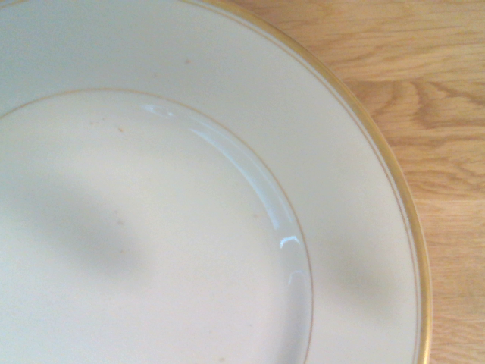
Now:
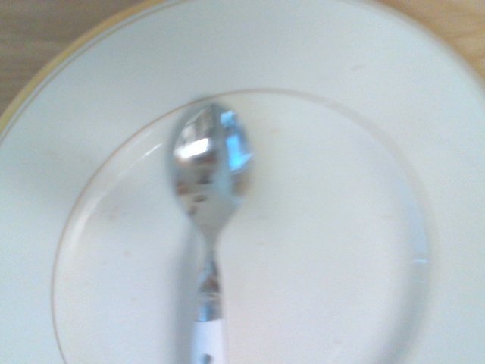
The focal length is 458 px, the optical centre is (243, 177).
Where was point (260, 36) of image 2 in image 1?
[90, 35]
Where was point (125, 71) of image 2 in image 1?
out of view
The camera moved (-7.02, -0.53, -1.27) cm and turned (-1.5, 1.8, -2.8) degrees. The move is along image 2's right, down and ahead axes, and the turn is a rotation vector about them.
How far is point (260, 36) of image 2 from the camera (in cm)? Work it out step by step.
Match in image 1: (90, 35)
Lens distortion: small
Without the rotation = (90, 35) rotated by (1.5, -1.8, 2.8) degrees = (80, 12)
Parallax in x = 80 − 260 = -180 px
Pixels from centre = 80 − 243 = -163 px
Depth = (focal length × move right − pixels from centre × move ahead) ÷ parallax = (458 × (-7.02) − (-163) × (-1.27)) ÷ (-180) = (-3215.16 − 207.01) ÷ (-180) = -3422.17 ÷ (-180) = 19.0 cm
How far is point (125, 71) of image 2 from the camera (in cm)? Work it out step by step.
Match in image 1: out of view, so can't triangulate
Estimated depth ≈ 18.6 cm
